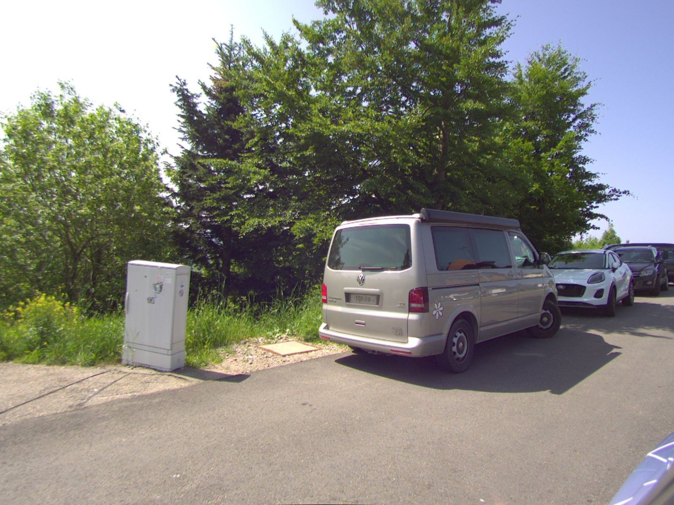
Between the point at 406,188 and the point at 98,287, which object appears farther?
the point at 406,188

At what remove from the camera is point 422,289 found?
16.0ft

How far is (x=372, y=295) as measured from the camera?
5.33 metres

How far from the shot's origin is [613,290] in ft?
31.7

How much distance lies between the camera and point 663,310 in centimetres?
1025

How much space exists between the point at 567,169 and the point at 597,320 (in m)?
8.69

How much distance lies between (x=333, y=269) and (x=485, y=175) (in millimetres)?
7694

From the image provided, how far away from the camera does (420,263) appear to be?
4921 mm

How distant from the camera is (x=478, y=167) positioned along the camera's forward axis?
12.6m

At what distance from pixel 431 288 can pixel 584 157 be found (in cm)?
1601

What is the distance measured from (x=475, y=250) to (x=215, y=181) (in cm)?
756

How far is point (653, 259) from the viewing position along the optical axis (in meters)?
14.7

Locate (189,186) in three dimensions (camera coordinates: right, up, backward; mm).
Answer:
(-4394, 1880, -12278)

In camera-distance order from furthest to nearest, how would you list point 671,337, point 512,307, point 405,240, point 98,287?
point 98,287 → point 671,337 → point 512,307 → point 405,240

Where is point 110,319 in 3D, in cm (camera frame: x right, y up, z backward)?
(-336, -96, -612)

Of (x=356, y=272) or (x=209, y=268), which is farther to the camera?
(x=209, y=268)

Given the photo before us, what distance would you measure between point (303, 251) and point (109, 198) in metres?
4.59

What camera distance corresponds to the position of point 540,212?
15.3 meters

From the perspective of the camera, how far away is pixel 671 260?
58.8ft

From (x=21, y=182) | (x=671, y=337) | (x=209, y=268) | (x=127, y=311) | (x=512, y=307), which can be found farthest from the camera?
(x=209, y=268)

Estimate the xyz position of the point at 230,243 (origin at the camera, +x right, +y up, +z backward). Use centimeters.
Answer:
(-346, 29, -1347)

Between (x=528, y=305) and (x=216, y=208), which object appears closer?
(x=528, y=305)

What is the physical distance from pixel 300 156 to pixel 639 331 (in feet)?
26.2
